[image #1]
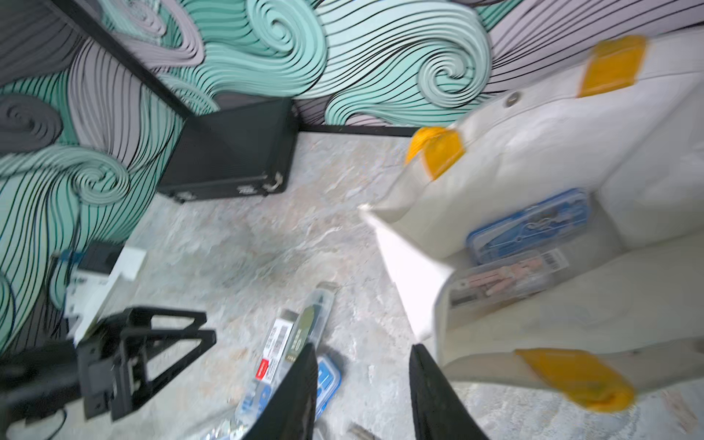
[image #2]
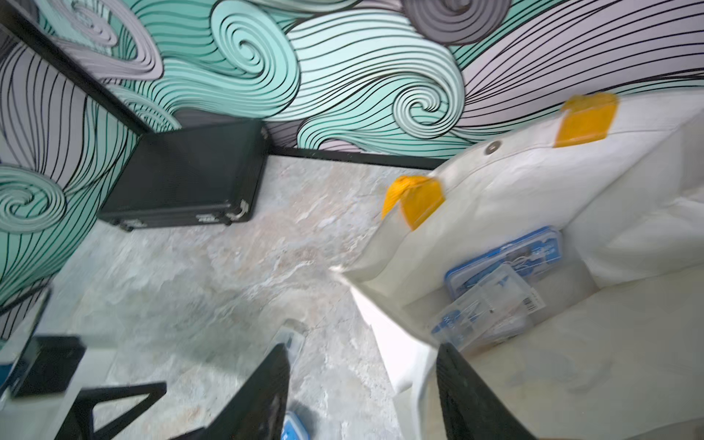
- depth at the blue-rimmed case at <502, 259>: 308 mm
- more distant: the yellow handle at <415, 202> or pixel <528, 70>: Pixel <528, 70>
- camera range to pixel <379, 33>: 334 mm
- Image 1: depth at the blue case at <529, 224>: 310 mm
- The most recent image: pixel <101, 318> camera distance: 430 mm
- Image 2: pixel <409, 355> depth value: 141 mm
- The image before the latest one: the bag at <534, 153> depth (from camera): 242 mm
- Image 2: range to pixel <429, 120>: 420 mm
